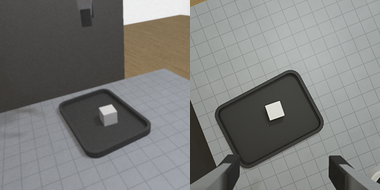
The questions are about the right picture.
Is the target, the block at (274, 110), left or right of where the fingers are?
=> Left
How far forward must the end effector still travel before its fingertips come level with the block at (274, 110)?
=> 21.3 cm
